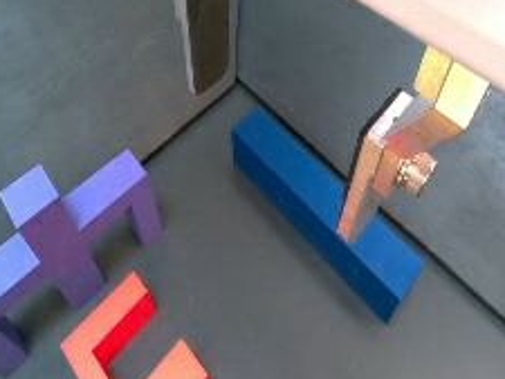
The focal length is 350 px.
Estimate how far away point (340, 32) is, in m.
0.37
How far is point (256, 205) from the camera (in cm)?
36.2
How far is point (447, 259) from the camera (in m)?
0.32
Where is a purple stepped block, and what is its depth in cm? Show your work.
Location: (54, 234)
Edges: (3, 200), (92, 298)
Apparent size = sqrt((92 - 3)^2 + (298 - 200)^2) = 132 px
Actual size ≈ 10.3 cm
Depth = focal length * actual size / apparent size = 350 * 10.3 / 132 = 27.3 cm
